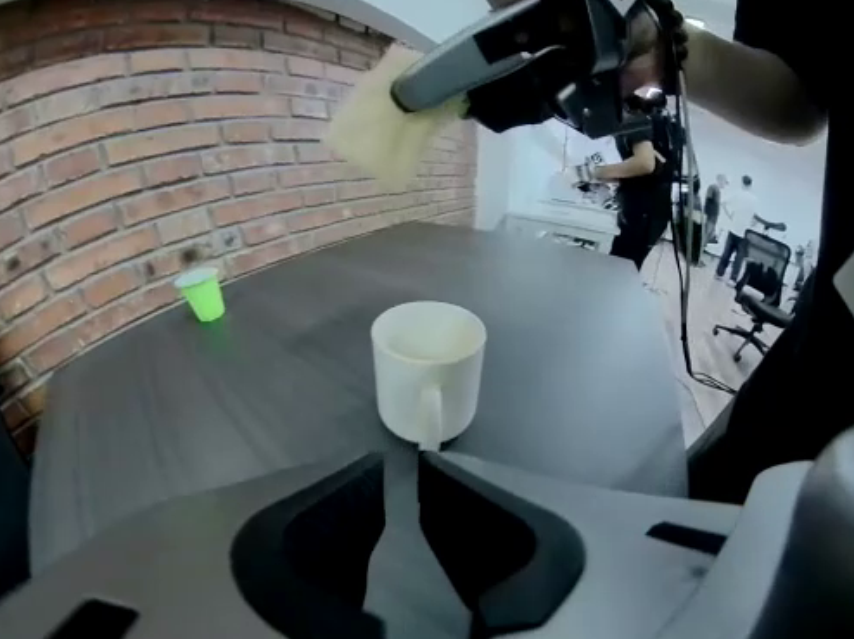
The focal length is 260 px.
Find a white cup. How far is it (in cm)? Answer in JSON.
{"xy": [427, 346], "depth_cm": 25.1}
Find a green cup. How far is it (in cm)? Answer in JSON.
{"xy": [201, 289], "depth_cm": 39.2}
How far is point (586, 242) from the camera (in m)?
1.29
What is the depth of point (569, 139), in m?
2.95
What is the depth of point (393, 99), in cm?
13.9
